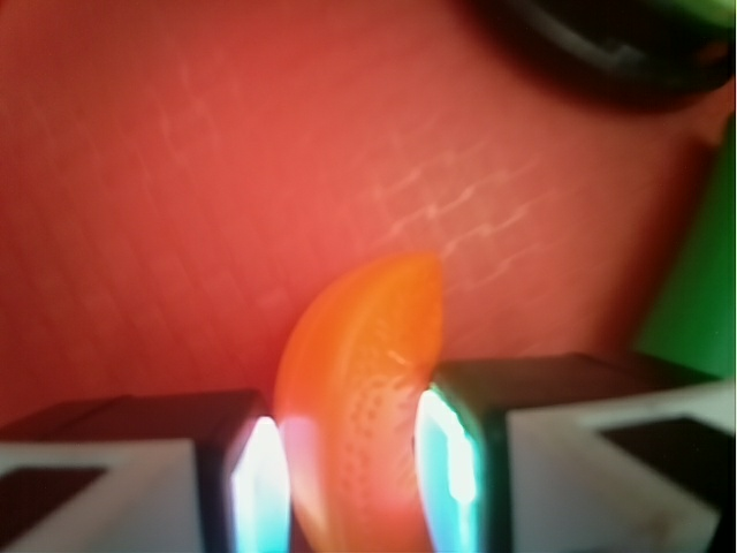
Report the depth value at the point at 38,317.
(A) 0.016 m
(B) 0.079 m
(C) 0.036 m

B

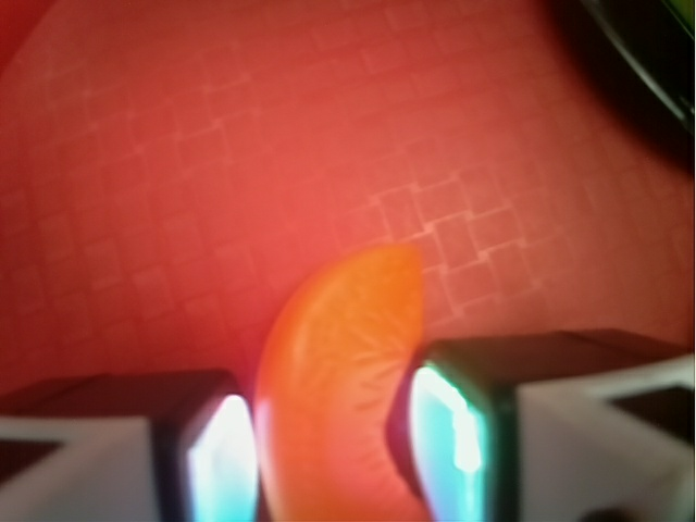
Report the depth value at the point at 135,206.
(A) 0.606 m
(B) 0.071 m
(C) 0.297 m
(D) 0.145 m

B

